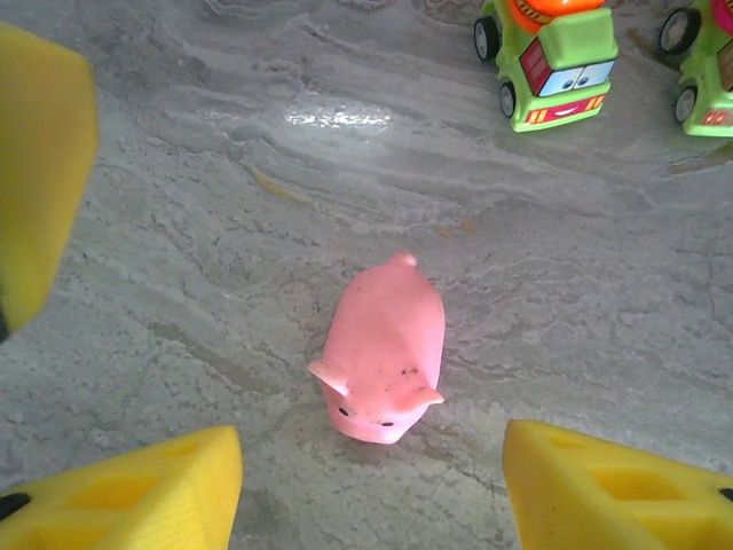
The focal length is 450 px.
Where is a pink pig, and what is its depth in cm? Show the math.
Pixel: (384, 353)
Opposite edges: (347, 286), (418, 419)
Apparent span = sqrt((418 - 347)**2 + (419 - 286)**2) = 151 px
Actual span ~ 3.8 cm
Distance = focal length * actual span / apparent span = 450 * 3.8 / 151 = 11.3 cm
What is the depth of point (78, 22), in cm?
16.4
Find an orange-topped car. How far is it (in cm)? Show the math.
Pixel: (550, 57)
Opposite edges: (497, 66), (613, 66)
Apparent span = 613 - 497 = 116 px
Actual span ~ 3.2 cm
Distance = focal length * actual span / apparent span = 450 * 3.2 / 116 = 12.4 cm
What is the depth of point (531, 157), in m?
0.142
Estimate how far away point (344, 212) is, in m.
0.143
